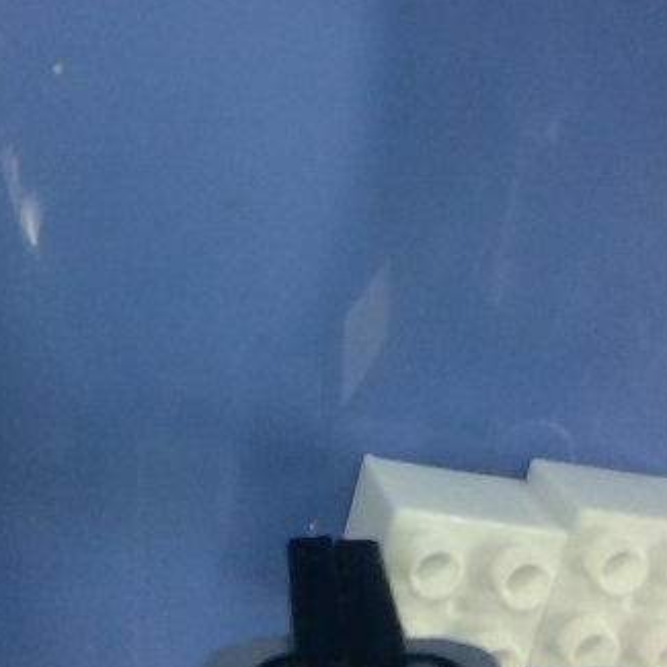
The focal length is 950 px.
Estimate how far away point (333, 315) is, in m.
0.165
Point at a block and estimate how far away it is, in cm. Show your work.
Pixel: (468, 540)
Edges: (346, 535), (549, 595)
Size in pixels = √((549 − 346)² + (595 − 535)²) = 212 px
Physical size ≈ 3.5 cm
Distance = focal length × physical size / size in pixels = 950 × 3.5 / 212 = 15.7 cm
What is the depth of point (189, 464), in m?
0.168
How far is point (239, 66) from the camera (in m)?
0.153
